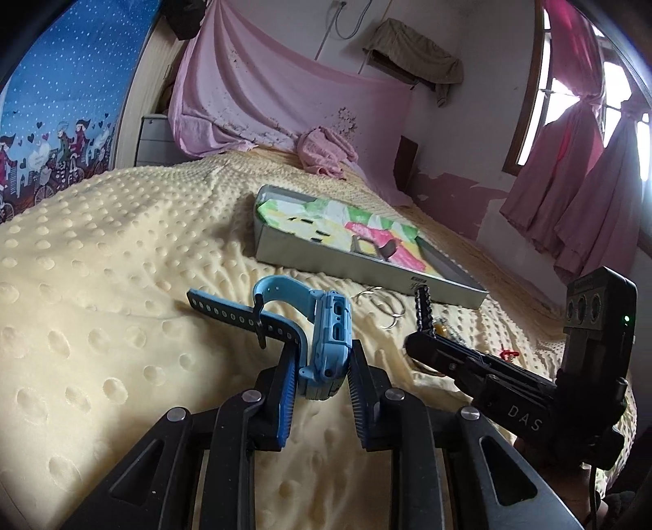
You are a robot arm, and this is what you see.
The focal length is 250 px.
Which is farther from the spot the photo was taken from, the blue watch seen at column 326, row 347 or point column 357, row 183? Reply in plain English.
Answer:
Between the blue watch seen at column 326, row 347 and point column 357, row 183, the more distant from the lens is point column 357, row 183.
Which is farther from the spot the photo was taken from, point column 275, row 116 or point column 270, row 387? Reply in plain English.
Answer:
Between point column 275, row 116 and point column 270, row 387, the more distant from the lens is point column 275, row 116.
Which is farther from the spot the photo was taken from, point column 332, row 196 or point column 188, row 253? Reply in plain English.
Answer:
Between point column 332, row 196 and point column 188, row 253, the more distant from the lens is point column 332, row 196.
